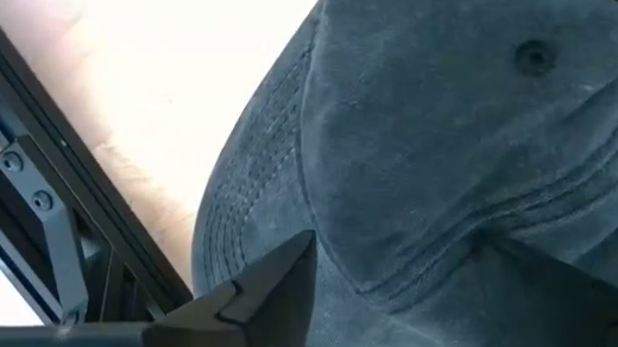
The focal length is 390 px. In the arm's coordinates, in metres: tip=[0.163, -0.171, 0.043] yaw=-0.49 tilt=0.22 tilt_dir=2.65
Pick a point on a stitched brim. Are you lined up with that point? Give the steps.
Stitched brim: pixel (250, 206)
Going straight down, the gripper lands at: (395, 242)
Offset right in the image ≈ -0.047 m
Offset up in the image ≈ 0.005 m
Image right, in the arm's axes = (cos(yaw), sin(yaw)) = (cos(-0.49), sin(-0.49)) = (0.882, -0.471)
Image up, in the arm's axes = (-sin(yaw), cos(yaw)) = (0.471, 0.882)
Move = offset right · image right + offset up · image up = -0.047 · (0.882, -0.471) + 0.005 · (0.471, 0.882) = (-0.039, 0.027) m
Target = tip + move = (0.163, -0.171) + (-0.039, 0.027) = (0.124, -0.144) m
Distance to move = √((-0.039)² + 0.027²) = 0.047 m
Lined up (within 0.02 m)? 0.047 ≥ 0.02, so no
